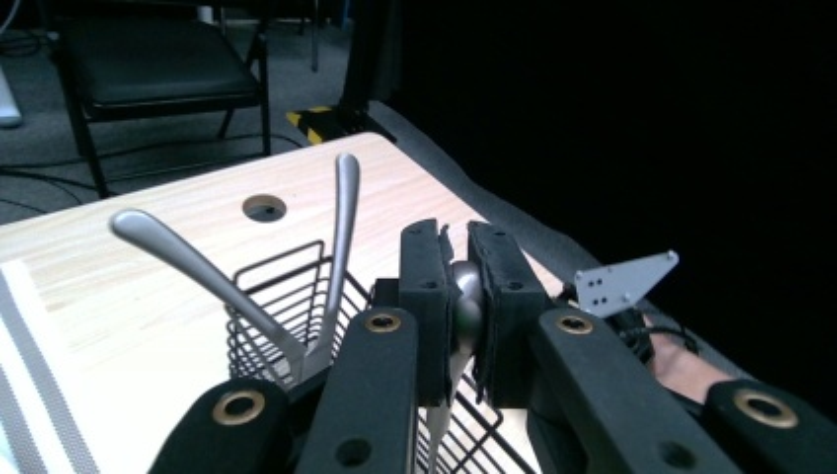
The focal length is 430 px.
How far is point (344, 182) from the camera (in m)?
0.286
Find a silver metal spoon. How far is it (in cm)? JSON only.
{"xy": [137, 228], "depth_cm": 21.6}
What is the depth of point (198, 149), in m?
1.513
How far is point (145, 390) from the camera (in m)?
0.328
